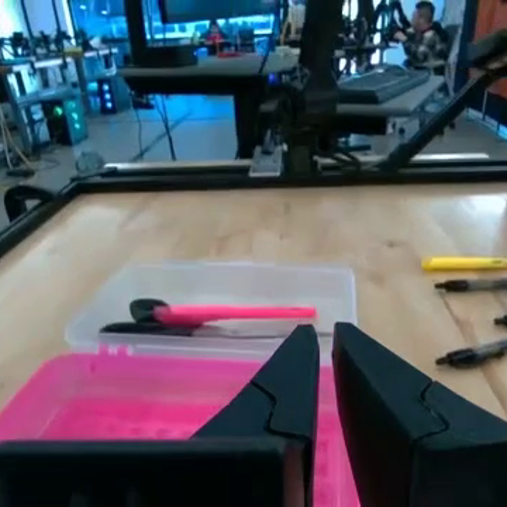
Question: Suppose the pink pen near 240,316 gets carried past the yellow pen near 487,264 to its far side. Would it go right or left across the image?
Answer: right

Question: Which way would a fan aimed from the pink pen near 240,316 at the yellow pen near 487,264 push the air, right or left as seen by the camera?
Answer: right

